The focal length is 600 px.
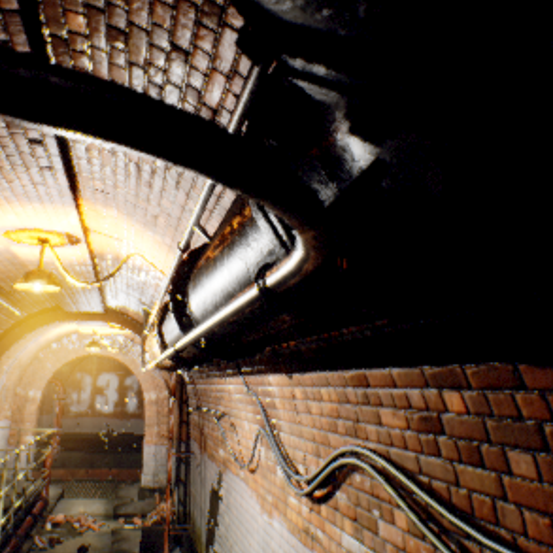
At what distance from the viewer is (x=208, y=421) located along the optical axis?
32.1 feet

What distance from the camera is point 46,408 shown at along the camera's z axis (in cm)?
3151

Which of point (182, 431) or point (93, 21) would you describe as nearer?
point (93, 21)

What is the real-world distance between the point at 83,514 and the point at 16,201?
44.4 feet

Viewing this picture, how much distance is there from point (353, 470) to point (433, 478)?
3.22 ft

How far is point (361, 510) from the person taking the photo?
143 inches

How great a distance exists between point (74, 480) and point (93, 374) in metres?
5.32

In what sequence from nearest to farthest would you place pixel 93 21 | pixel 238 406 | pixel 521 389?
pixel 521 389, pixel 93 21, pixel 238 406

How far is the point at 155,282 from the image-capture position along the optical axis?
7.30m

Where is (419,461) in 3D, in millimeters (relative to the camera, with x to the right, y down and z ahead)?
(605, 779, 2866)

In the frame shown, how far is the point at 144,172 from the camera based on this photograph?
383 cm

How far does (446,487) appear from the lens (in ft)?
8.75

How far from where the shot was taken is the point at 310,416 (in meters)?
4.37

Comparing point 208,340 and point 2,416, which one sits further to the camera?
point 2,416

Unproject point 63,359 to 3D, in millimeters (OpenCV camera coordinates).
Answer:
(-6450, 2378, 18025)

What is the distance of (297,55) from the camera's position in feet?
1.41

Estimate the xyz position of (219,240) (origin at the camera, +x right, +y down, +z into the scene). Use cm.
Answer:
(-18, -12, 187)

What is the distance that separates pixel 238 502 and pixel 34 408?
12.3m

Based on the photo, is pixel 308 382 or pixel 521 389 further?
pixel 308 382

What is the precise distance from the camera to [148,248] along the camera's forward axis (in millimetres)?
5854

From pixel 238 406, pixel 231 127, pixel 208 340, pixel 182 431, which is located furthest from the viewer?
pixel 182 431

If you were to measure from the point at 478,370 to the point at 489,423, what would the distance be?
191mm

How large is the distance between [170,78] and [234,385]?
493 cm
